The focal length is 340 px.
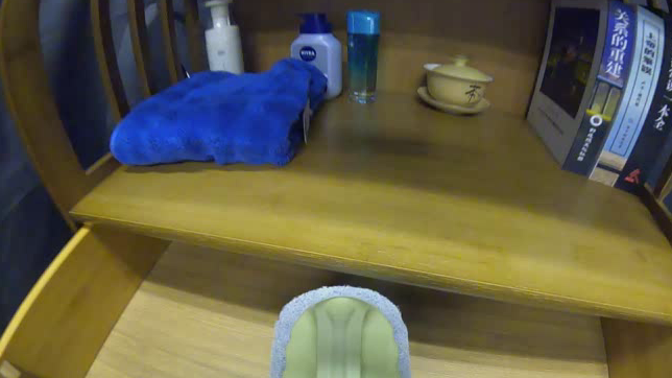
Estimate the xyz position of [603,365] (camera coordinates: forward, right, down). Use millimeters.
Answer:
(196, 261, 168)

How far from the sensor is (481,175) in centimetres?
25.1

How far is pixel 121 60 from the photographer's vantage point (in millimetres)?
268

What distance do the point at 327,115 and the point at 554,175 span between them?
0.246 meters

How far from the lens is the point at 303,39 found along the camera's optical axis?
1.287 ft

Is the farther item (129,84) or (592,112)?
(129,84)

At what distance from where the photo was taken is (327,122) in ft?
1.155

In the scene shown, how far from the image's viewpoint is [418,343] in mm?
234

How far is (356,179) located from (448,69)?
240 millimetres

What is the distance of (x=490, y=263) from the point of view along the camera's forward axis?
16.7 centimetres

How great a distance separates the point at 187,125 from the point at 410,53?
33.8cm

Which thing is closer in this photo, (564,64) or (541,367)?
(541,367)

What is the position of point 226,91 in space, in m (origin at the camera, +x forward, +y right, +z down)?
(0.292, -0.099, -0.110)

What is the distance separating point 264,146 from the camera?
256 mm

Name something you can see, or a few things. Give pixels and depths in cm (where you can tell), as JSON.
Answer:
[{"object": "blue cap", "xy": [314, 23], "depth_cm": 37.9}, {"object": "white pump bottle", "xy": [222, 38], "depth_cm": 38.1}, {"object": "pale green cleaning brush", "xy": [341, 356]}, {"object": "pulled-open drawer", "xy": [182, 356], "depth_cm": 22.0}, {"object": "clear blue-capped bottle", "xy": [361, 55]}, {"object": "saucer", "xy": [453, 109], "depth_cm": 38.4}]

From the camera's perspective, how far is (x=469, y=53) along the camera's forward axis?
1.367 ft

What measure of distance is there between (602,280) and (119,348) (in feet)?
1.265

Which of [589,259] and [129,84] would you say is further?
[129,84]
